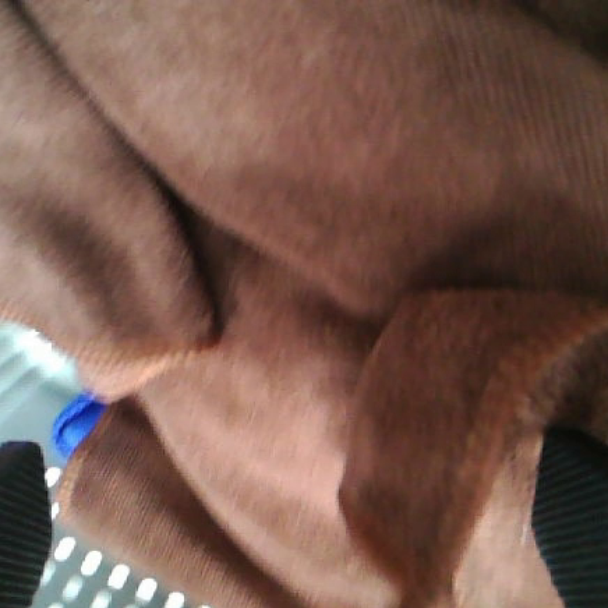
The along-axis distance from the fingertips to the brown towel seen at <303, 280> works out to 30 millimetres.
